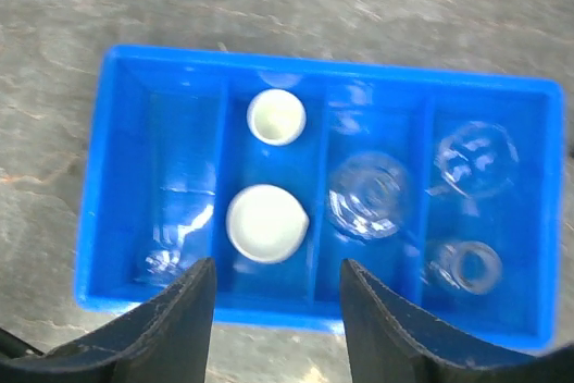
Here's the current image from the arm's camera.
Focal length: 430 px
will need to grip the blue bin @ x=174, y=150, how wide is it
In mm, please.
194 millimeters
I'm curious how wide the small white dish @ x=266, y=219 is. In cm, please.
6.9 centimeters
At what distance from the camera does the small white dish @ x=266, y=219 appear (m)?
0.368 meters
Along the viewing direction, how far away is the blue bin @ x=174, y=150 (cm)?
39.6 centimeters
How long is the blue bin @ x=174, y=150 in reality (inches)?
13.7 inches
